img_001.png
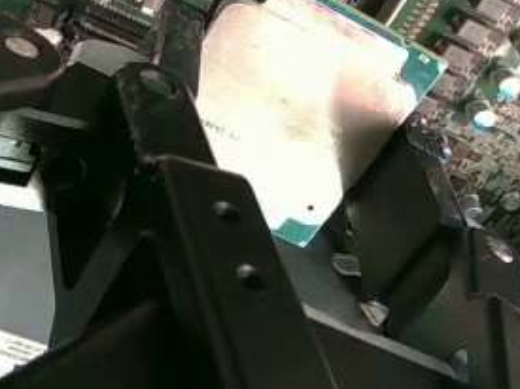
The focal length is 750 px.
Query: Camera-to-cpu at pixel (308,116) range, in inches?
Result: 5.8 in.
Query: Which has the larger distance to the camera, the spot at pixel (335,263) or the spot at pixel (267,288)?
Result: The spot at pixel (335,263).
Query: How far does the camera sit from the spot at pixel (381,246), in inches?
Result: 5.6 in.
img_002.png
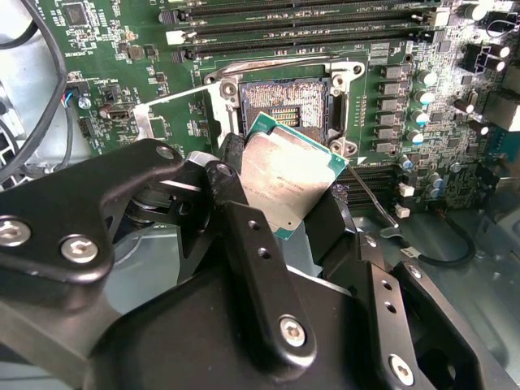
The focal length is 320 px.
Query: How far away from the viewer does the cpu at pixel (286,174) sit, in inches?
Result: 5.5 in.
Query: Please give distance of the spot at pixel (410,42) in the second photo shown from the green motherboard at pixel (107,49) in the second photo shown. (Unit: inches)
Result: 7.4 in.
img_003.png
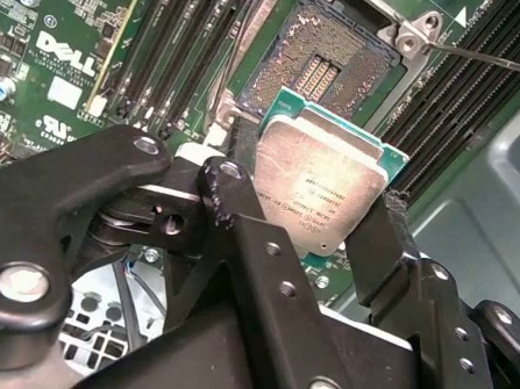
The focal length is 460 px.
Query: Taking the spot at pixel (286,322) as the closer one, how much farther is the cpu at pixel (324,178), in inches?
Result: 2.7 in.
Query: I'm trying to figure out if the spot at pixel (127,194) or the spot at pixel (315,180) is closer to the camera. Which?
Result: The spot at pixel (127,194).
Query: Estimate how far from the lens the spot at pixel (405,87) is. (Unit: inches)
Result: 8.3 in.
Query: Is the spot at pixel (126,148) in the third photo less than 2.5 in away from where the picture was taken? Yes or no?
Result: No.
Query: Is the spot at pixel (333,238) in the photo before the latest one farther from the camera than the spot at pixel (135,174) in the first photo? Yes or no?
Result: Yes.
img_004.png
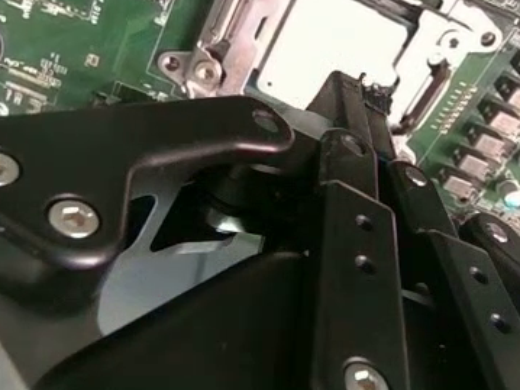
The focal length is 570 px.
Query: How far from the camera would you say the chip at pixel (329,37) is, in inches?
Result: 7.2 in.
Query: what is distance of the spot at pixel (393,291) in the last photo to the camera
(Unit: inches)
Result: 3.2 in.
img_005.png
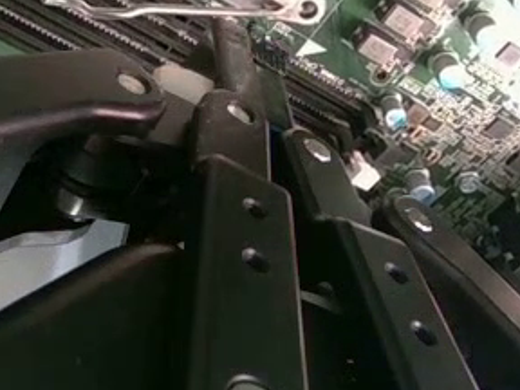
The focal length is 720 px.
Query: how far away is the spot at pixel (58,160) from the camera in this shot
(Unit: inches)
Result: 4.1 in.
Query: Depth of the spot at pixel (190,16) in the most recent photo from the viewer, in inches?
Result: 7.7 in.
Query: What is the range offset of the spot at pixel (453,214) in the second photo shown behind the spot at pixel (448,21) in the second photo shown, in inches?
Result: 2.9 in.
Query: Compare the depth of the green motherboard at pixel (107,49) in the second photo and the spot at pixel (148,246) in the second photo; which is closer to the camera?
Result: The green motherboard at pixel (107,49) in the second photo.
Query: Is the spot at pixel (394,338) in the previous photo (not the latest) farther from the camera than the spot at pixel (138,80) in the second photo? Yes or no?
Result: No.
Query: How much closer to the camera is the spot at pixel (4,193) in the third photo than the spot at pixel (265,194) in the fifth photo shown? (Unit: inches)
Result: 0.9 in.
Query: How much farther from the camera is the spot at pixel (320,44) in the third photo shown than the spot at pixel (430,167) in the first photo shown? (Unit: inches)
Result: 2.3 in.
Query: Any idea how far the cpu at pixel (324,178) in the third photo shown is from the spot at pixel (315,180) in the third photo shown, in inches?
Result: 0.1 in.
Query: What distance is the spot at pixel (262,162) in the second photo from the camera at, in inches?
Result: 5.4 in.
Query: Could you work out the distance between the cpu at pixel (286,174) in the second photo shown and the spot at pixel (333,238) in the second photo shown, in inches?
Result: 1.3 in.
